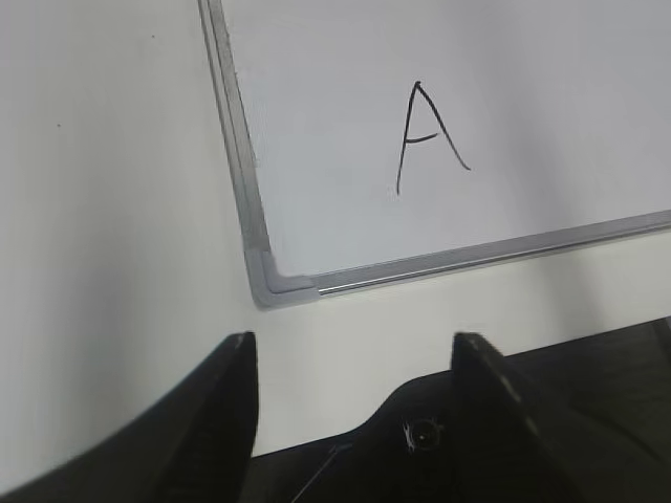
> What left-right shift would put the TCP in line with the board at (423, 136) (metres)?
right 0.07 metres
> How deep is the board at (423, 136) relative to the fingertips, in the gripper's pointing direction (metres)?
approximately 0.35 metres
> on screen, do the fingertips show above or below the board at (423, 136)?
below
